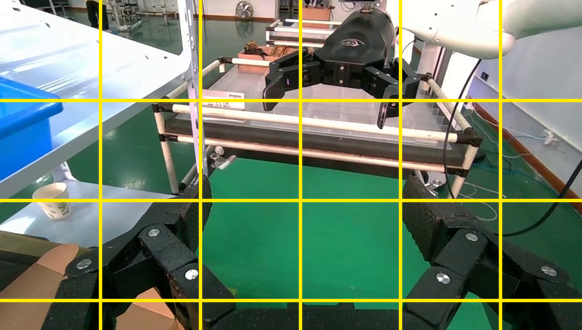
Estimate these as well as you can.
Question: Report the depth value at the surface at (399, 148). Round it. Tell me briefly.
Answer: Depth: 1.1 metres.

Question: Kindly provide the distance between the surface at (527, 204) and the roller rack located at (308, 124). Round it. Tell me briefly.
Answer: Approximately 2.1 metres.

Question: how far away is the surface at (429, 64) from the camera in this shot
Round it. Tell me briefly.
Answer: Roughly 1.7 metres.

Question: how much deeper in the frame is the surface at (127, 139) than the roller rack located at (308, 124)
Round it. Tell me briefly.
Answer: Just about 1.6 metres.

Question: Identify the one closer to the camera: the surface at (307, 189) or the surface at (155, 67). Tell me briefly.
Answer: The surface at (155, 67), it seems.

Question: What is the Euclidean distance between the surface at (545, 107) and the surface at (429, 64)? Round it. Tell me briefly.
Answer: My estimate is 1.8 metres.

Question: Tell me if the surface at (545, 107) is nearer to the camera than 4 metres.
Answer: yes

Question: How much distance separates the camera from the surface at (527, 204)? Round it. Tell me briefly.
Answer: Roughly 2.2 metres from the viewpoint.

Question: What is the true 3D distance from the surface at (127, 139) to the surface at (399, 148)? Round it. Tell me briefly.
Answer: Close to 2.5 metres.

